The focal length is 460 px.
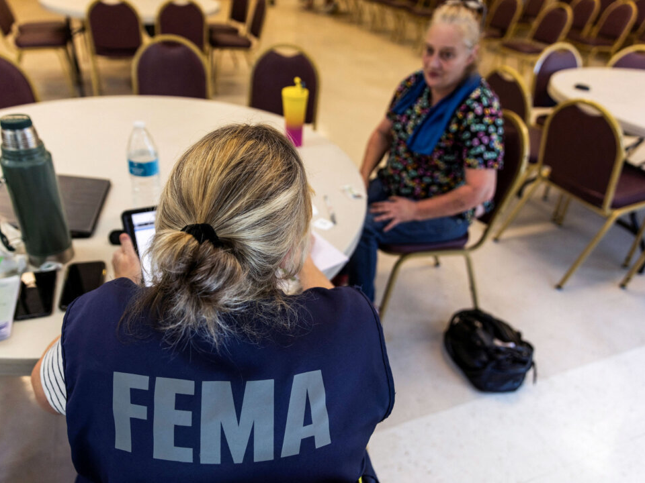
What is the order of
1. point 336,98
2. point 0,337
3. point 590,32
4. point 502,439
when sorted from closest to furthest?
point 0,337 → point 502,439 → point 336,98 → point 590,32

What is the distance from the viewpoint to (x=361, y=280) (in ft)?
5.70

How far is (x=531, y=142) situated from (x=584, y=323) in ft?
3.59

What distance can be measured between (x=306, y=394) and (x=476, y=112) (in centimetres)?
124

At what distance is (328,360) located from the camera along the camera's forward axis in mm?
640

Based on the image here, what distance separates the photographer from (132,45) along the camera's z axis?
3500 mm

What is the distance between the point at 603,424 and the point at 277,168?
1.73 metres

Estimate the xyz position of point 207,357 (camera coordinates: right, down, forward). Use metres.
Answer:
(-0.15, 0.16, 0.61)

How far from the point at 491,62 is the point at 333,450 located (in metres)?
7.06

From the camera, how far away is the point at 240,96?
14.3 feet

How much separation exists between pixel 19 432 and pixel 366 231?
4.43ft

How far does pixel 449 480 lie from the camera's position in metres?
1.50

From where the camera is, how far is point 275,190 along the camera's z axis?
2.08 feet

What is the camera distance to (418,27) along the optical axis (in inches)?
275

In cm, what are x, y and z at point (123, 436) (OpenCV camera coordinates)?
(-27, 27, 62)

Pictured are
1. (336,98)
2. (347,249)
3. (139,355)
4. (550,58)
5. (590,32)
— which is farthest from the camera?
(590,32)

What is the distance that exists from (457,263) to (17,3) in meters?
8.03

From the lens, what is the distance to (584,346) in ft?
6.74

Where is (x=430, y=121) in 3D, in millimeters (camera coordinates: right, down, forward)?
(390, -435, 1661)

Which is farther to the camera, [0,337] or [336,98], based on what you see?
[336,98]

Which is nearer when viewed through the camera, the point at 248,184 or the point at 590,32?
the point at 248,184

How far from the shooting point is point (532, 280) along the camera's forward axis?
241cm

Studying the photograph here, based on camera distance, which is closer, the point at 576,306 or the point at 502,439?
the point at 502,439
